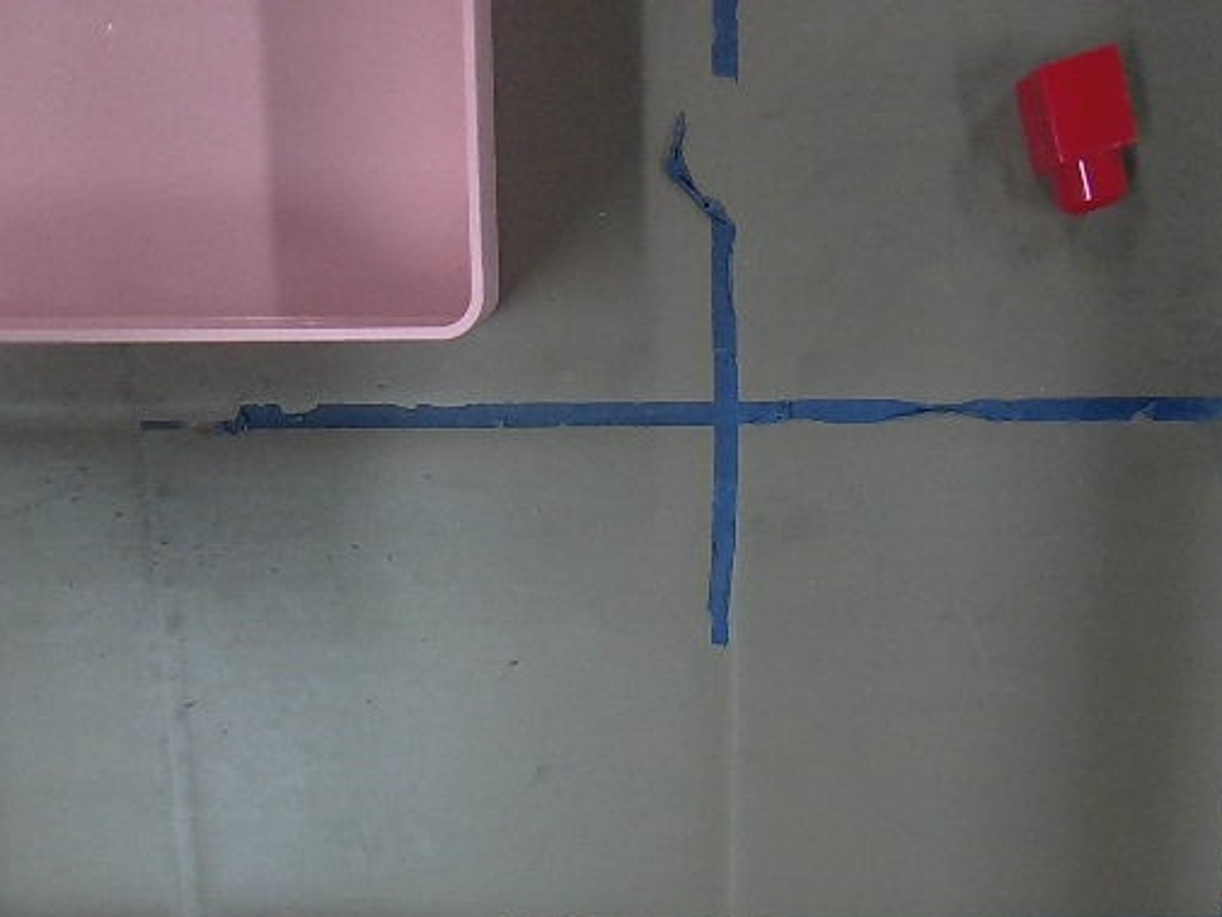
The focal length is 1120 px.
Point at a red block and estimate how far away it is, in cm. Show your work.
Position in the image: (1078, 127)
Endpoints: (1064, 59), (1101, 207)
Span in pixels = sqrt((1101 - 1064)^2 + (207 - 59)^2) = 153 px
True span: about 5.7 cm
Distance = focal length * true span / span in pixels = 1120 * 5.7 / 153 = 41.7 cm
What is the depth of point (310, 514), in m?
0.487
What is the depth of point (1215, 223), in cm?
46.4
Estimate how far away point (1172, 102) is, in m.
0.455
